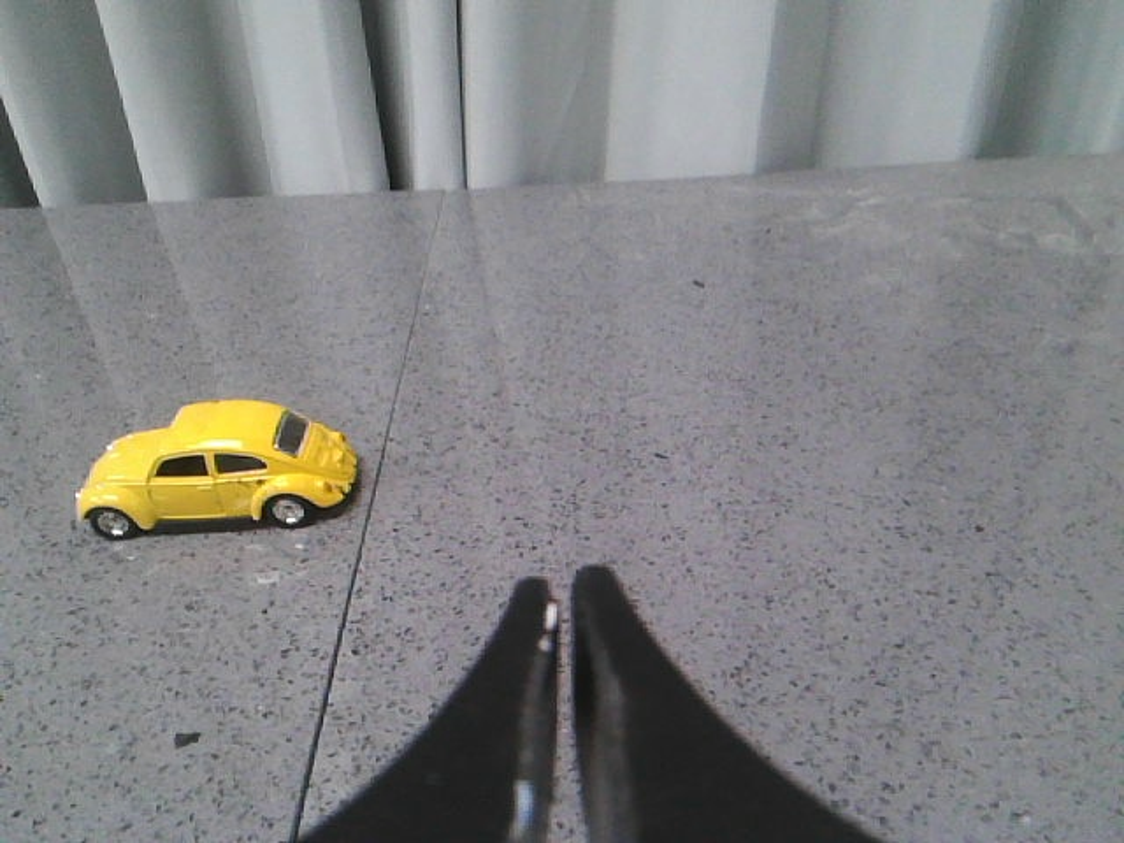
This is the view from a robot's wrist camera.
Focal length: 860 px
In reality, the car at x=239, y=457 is 4.7 centimetres wide.
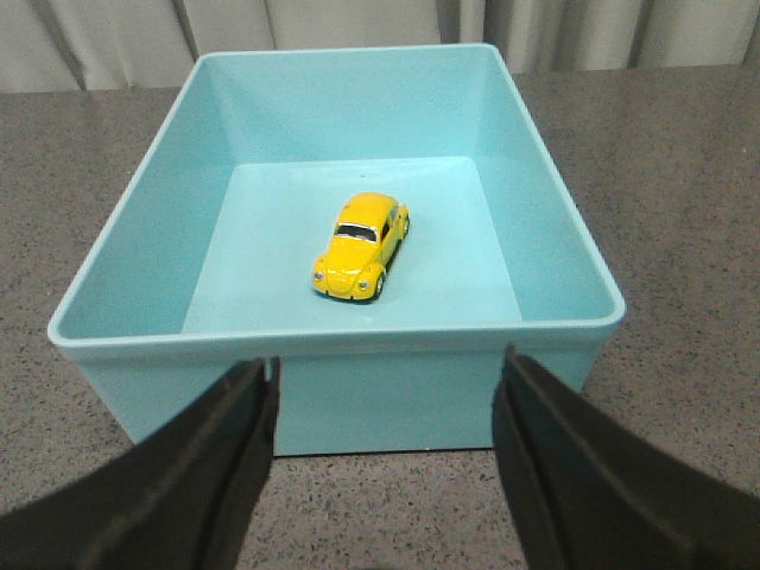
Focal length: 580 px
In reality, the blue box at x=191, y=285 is 23.8 centimetres wide.
